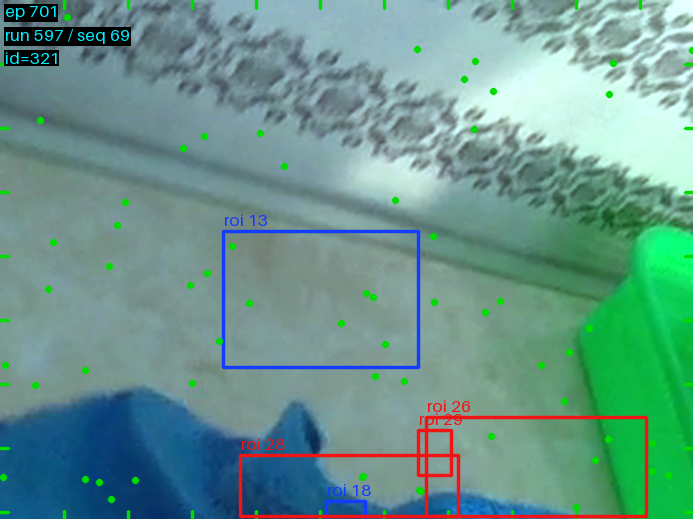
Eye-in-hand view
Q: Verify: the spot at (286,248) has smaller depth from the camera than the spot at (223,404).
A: Nope
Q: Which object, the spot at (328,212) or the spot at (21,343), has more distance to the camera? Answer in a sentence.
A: The spot at (328,212) is further away.
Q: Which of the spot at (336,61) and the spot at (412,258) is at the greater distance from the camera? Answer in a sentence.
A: The spot at (412,258), it's more distant.
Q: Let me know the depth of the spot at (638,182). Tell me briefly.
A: About 29.6 inches from the camera.
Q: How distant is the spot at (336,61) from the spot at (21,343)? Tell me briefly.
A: ~9.4 inches
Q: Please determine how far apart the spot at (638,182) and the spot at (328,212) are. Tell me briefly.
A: roughly 9.9 inches
